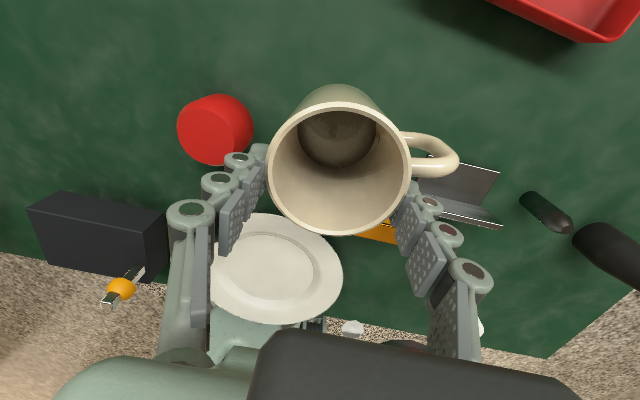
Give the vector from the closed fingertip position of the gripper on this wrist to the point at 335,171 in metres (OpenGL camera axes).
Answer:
(0.006, 0.018, -0.076)

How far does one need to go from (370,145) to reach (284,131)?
0.11 m

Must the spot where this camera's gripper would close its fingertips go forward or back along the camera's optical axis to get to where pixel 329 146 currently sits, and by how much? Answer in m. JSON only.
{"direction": "forward", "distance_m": 0.072}

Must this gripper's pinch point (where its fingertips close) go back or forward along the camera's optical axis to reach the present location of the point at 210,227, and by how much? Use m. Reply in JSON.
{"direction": "back", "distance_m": 0.060}

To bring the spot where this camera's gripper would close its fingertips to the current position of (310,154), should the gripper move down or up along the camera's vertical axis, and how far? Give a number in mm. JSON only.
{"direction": "up", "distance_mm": 33}

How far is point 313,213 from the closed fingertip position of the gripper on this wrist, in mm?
24

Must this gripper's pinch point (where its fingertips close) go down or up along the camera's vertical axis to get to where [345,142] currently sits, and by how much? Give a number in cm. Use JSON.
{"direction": "up", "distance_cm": 4.2}

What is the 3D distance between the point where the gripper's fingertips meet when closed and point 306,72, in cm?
17.6

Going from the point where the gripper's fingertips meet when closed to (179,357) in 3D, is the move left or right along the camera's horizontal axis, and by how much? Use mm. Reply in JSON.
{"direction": "left", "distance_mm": 34}

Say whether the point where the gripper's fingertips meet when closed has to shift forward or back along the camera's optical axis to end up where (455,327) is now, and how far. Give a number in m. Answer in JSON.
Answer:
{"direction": "back", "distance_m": 0.075}

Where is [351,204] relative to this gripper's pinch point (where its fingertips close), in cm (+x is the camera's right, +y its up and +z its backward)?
(1.4, -0.9, -2.7)

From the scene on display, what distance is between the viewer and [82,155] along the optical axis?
13.13 inches

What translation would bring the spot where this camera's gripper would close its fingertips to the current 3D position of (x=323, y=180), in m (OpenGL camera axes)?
(-0.004, 0.009, -0.058)

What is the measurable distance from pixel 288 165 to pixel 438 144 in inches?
3.87

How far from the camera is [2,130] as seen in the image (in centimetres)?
32.2

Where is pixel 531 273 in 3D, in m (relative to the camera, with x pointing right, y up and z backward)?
(0.313, -0.109, -0.391)

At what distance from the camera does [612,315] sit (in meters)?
1.51

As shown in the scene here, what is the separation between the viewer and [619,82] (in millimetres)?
260

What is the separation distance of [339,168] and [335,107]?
113mm

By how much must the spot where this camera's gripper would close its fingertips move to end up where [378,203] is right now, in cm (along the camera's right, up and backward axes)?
(2.8, -0.8, -0.9)
